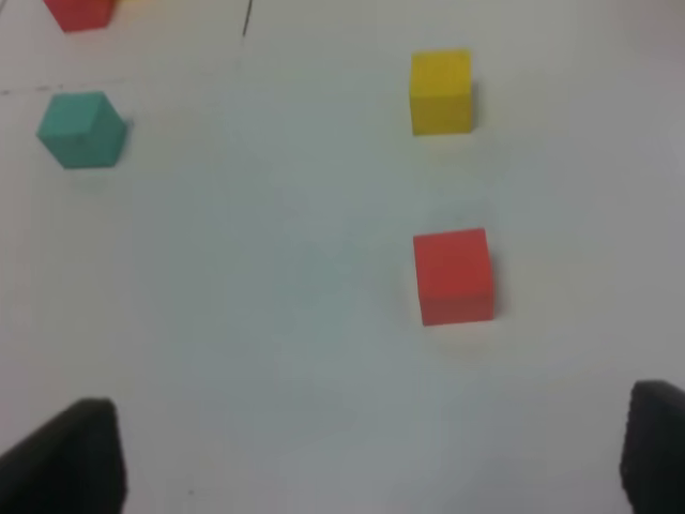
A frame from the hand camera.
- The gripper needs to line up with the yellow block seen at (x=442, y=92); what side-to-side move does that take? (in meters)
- Should be 0.071 meters to the right.
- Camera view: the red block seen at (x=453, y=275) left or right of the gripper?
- Should be right.
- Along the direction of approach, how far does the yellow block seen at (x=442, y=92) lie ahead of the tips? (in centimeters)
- Something like 32.9 centimeters.
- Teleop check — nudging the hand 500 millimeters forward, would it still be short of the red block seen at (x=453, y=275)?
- no
